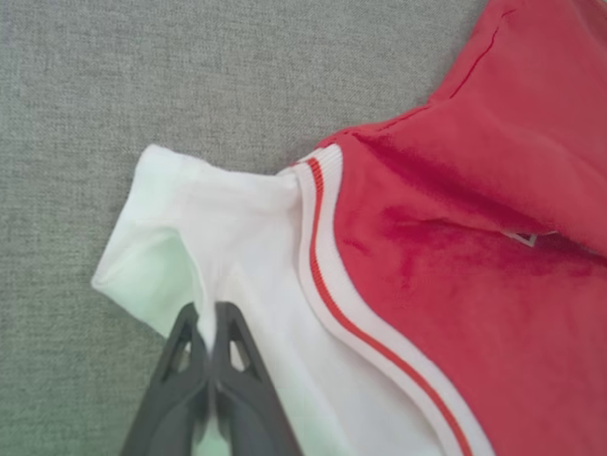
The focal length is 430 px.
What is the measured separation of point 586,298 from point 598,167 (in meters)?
0.06

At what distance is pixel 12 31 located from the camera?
130mm

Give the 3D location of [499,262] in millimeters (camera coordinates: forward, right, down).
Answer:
(173, 72, 13)

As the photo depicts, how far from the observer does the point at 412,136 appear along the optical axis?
0.15m

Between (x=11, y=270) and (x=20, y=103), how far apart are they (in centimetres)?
5.3

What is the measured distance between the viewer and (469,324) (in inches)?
6.04

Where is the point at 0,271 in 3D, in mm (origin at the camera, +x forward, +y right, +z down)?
(105, -83, 11)

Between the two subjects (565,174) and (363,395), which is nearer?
(363,395)

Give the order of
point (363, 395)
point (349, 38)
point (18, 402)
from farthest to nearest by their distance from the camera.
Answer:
1. point (349, 38)
2. point (363, 395)
3. point (18, 402)

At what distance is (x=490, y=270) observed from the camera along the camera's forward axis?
170mm

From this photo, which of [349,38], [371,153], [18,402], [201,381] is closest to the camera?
[201,381]

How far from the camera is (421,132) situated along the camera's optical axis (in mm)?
155

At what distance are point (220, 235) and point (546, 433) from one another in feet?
0.38

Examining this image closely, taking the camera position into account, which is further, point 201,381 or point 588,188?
point 588,188

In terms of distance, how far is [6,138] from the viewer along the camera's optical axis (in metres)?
0.12

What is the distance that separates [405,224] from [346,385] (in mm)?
64

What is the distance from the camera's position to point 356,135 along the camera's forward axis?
0.492 ft

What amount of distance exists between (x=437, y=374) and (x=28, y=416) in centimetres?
11.7

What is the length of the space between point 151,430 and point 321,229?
0.294 ft

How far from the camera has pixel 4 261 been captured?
0.11m

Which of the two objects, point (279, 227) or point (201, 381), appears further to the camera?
point (279, 227)

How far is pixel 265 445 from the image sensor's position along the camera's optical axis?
0.207ft

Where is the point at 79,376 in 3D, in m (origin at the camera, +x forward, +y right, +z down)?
(0.107, -0.061, 0.041)
